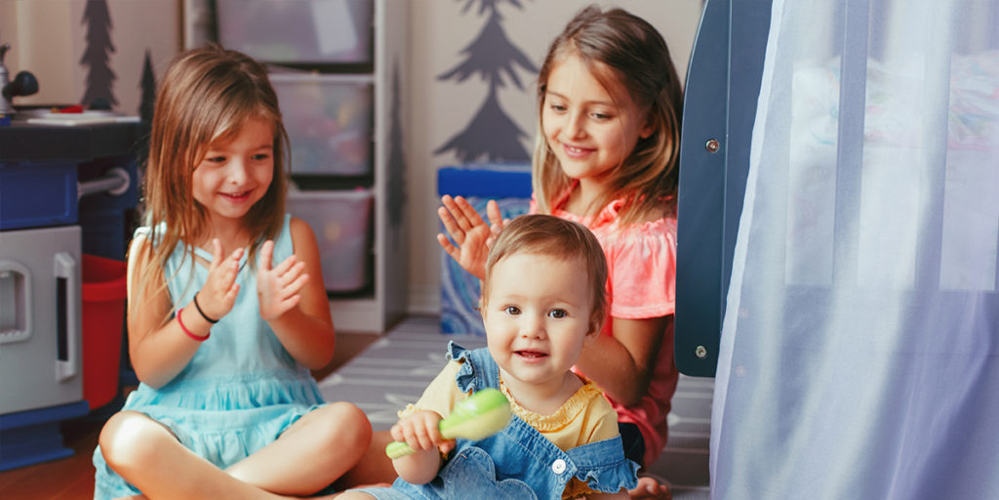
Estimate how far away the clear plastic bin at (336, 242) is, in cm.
255.1
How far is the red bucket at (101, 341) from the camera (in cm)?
159.1
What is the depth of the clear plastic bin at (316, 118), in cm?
253.7
